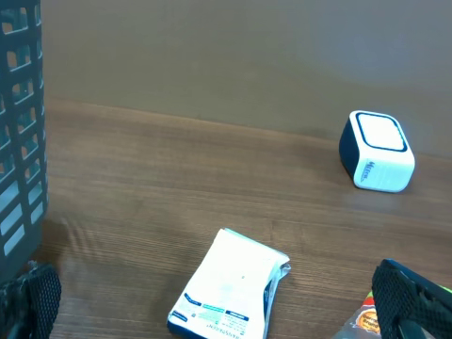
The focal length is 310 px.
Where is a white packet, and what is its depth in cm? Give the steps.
Pixel: (222, 307)
Opposite edges: (192, 277), (270, 312)
Span in the image = sqrt((270 - 192)^2 + (312 - 277)^2) = 85 px
Real span ≈ 7.3 cm
Distance = focal length * real span / span in the image = 310 * 7.3 / 85 = 26.6 cm
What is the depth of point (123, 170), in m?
0.440
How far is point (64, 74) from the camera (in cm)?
60.0
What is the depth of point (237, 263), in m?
0.288
